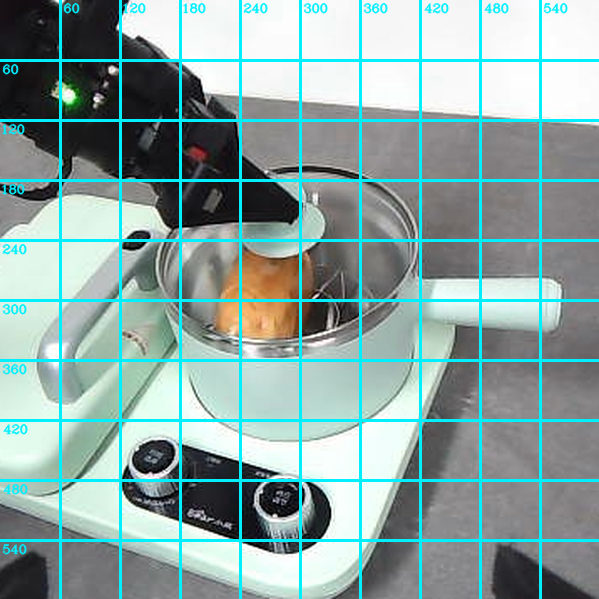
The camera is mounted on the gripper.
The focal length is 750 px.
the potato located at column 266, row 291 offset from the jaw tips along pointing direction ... 329 millimetres
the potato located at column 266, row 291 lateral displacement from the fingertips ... 2 millimetres left
